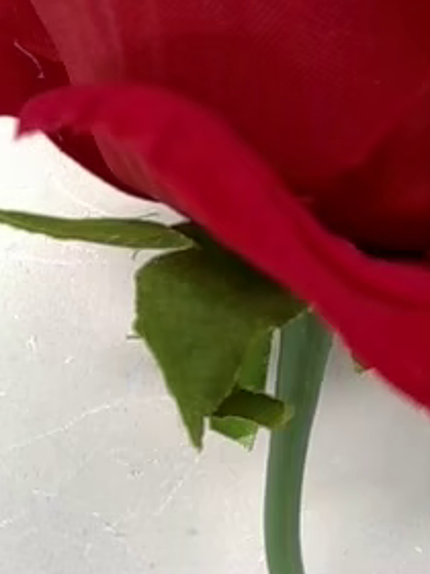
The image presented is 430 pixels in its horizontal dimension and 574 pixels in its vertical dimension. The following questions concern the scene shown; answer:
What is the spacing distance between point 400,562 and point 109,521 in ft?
0.164

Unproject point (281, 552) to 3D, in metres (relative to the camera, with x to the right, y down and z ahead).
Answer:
(0.011, 0.045, 0.137)

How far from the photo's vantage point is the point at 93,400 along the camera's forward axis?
14.3 cm

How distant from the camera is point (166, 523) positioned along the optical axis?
140 mm

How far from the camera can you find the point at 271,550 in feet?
0.451

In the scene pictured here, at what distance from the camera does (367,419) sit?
138 millimetres

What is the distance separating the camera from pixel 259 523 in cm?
13.9

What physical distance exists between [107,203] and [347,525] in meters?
0.070

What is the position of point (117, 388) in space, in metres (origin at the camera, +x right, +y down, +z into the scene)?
(-0.016, 0.017, 0.143)

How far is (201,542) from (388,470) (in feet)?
0.111

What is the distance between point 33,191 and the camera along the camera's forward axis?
147 millimetres

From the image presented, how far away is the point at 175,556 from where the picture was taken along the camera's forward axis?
0.140 meters

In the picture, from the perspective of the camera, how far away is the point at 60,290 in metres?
0.145

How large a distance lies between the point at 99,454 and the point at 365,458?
0.150ft

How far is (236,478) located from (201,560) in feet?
0.048

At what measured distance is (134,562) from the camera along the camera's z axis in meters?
0.140

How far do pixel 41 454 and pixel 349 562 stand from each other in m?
0.056

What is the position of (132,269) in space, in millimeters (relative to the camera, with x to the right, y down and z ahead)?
(-14, -3, 144)
